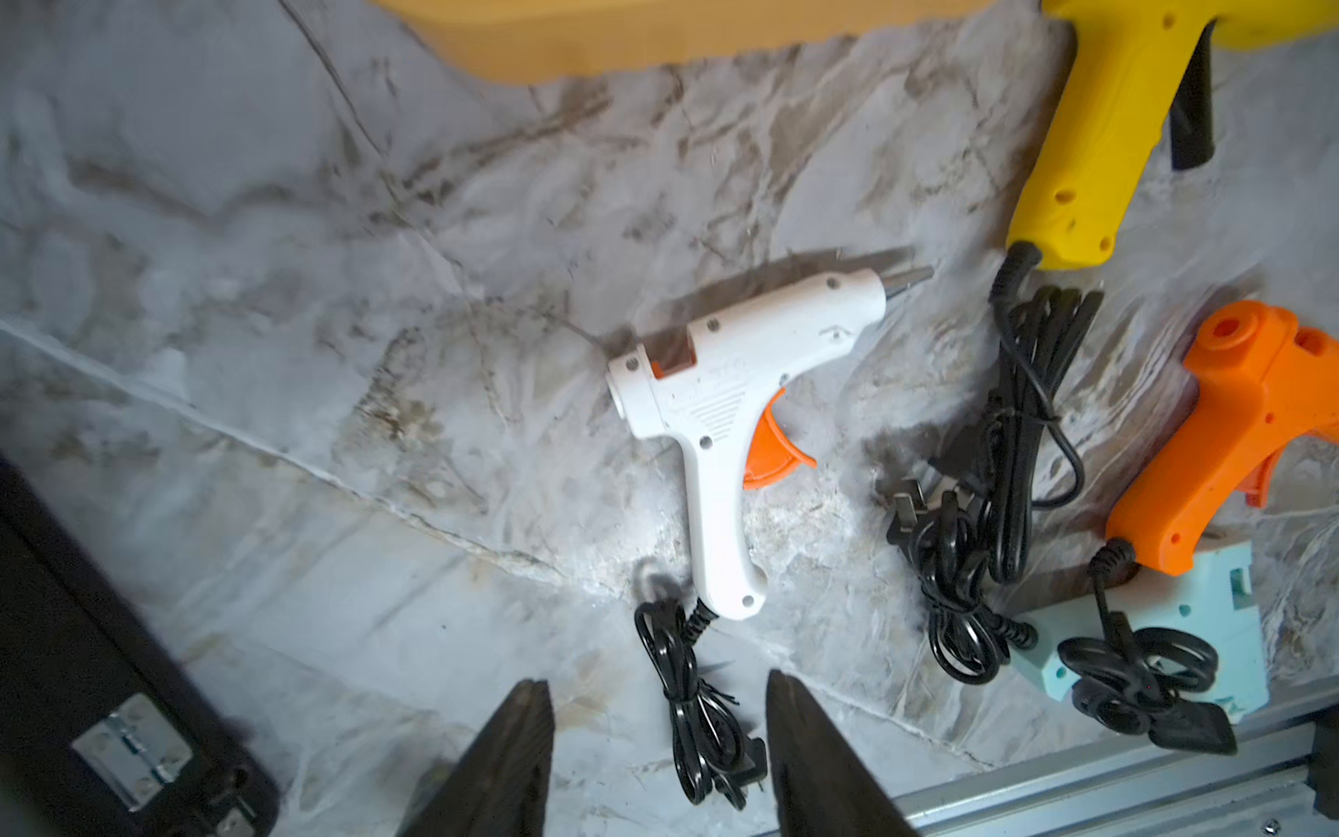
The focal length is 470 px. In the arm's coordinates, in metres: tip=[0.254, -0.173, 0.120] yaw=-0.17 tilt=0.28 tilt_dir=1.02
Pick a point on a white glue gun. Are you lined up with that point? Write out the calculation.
White glue gun: pixel (797, 326)
Where the gripper would land: (634, 504)
Gap right in the picture ≈ 0.058 m
Gap up in the picture ≈ 0.070 m
Picture right, in the arm's axes = (cos(yaw), sin(yaw)) = (cos(-0.17), sin(-0.17)) = (0.986, -0.169)
Picture up, in the arm's axes = (-sin(yaw), cos(yaw)) = (0.169, 0.986)
Move = gap right × picture right + gap up × picture up = 0.058 × (0.986, -0.169) + 0.070 × (0.169, 0.986) = (0.069, 0.059) m
Target = tip + move = (0.254, -0.173) + (0.069, 0.059) = (0.323, -0.114) m
Length of the move = √(0.069² + 0.059²) = 0.091 m
Lined up (within 0.02 m)? 0.091 ≥ 0.02, so no
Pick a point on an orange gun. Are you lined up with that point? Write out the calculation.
Orange gun: pixel (1183, 492)
Where the gripper would land: (634, 504)
Gap right in the picture ≈ 0.229 m
Gap up in the picture ≈ 0.006 m
Picture right, in the arm's axes = (cos(yaw), sin(yaw)) = (cos(-0.17), sin(-0.17)) = (0.986, -0.169)
Picture up, in the arm's axes = (-sin(yaw), cos(yaw)) = (0.169, 0.986)
Move = gap right × picture right + gap up × picture up = 0.229 × (0.986, -0.169) + 0.006 × (0.169, 0.986) = (0.227, -0.033) m
Target = tip + move = (0.254, -0.173) + (0.227, -0.033) = (0.481, -0.206) m
Length of the move = √(0.227² + (-0.033)²) = 0.229 m
Lined up (within 0.02 m)? 0.229 ≥ 0.02, so no
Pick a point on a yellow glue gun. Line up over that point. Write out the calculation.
Yellow glue gun: pixel (1141, 65)
Where the gripper would land: (634, 504)
Gap right in the picture ≈ 0.167 m
Gap up in the picture ≈ 0.148 m
Picture right, in the arm's axes = (cos(yaw), sin(yaw)) = (cos(-0.17), sin(-0.17)) = (0.986, -0.169)
Picture up, in the arm's axes = (-sin(yaw), cos(yaw)) = (0.169, 0.986)
Move = gap right × picture right + gap up × picture up = 0.167 × (0.986, -0.169) + 0.148 × (0.169, 0.986) = (0.190, 0.118) m
Target = tip + move = (0.254, -0.173) + (0.190, 0.118) = (0.444, -0.055) m
Length of the move = √(0.190² + 0.118²) = 0.224 m
Lined up before moving (within 0.02 m)? 0.224 ≥ 0.02, so no
